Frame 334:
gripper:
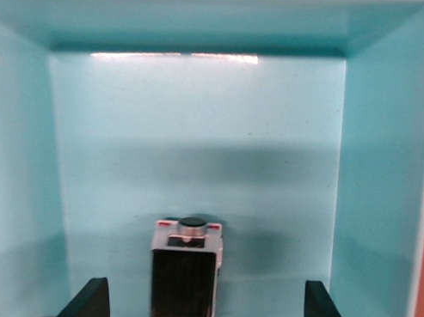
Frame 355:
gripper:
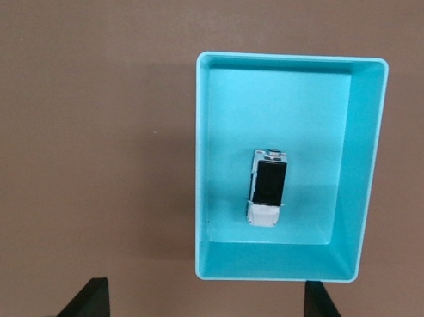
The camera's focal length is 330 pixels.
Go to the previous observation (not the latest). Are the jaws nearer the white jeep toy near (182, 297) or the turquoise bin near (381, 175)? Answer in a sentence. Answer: Of the white jeep toy near (182, 297) and the turquoise bin near (381, 175), the one closer to the gripper's fingertips is the white jeep toy.
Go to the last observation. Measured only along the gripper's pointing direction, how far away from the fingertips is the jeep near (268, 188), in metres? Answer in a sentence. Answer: Counting only the direction the gripper points, the jeep near (268, 188) is ahead of the jaw tips by 0.345 m.
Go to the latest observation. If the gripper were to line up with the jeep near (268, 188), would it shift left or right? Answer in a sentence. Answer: Relative to the end effector, the jeep near (268, 188) falls on the right.
